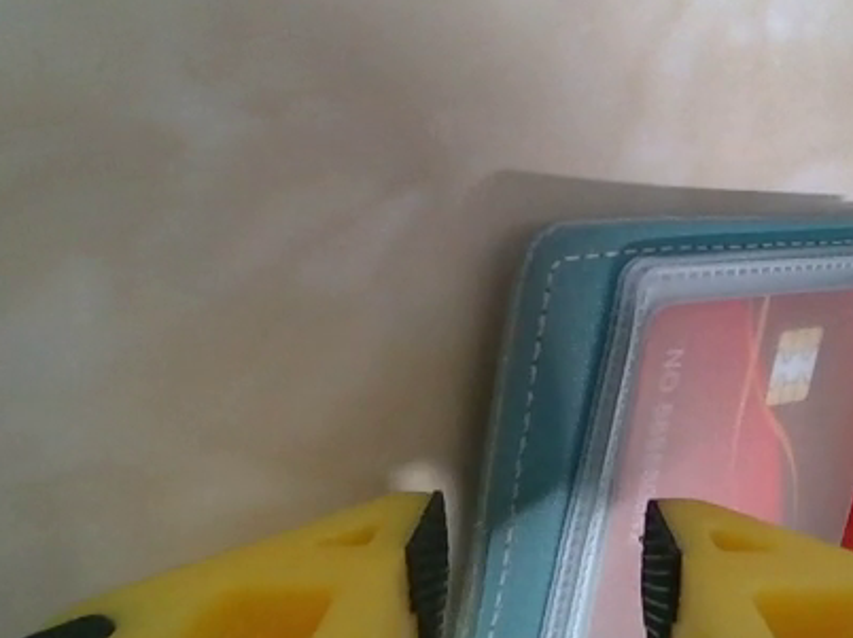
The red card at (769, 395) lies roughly 3.8 centimeters from the fingertips.
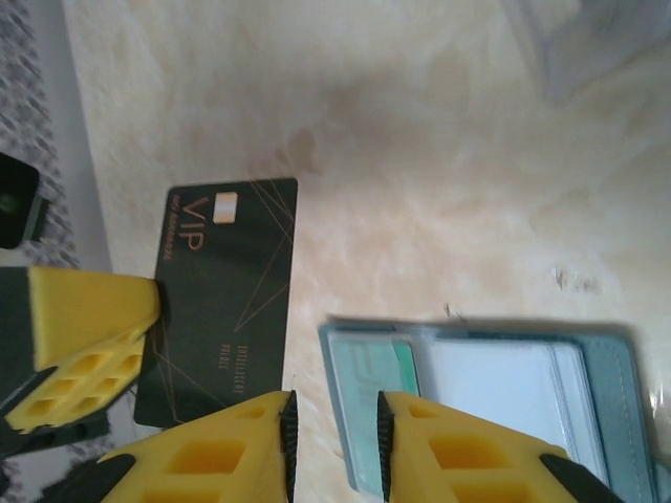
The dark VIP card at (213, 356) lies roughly 5.8 centimeters from the fingertips.
